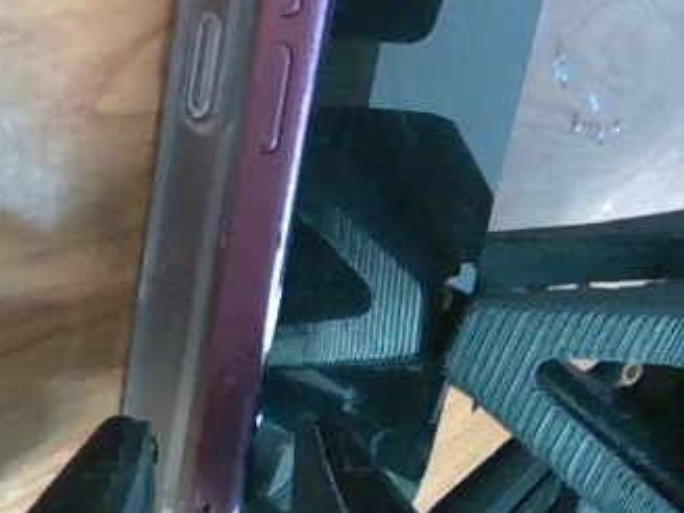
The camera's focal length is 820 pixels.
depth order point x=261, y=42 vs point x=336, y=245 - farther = point x=336, y=245
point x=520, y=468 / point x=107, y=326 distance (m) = 0.24
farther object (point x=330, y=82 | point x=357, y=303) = point x=357, y=303
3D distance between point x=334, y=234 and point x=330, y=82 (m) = 0.02
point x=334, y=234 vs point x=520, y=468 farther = point x=520, y=468
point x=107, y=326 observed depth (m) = 0.10
